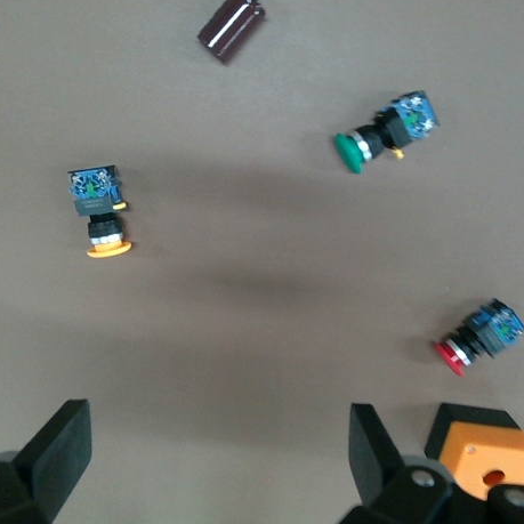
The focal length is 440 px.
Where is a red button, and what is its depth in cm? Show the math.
Position in the image: (478, 337)
Edges: (445, 363), (514, 312)
Size in pixels = sqrt((514 - 445)^2 + (363 - 312)^2) = 86 px
True size ≈ 7.9 cm
Depth = focal length * true size / size in pixels = 440 * 7.9 / 86 = 40.4 cm
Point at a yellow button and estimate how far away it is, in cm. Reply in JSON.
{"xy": [101, 210], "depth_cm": 38.2}
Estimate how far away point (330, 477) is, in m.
0.504
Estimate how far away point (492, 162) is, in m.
0.393
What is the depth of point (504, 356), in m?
0.453
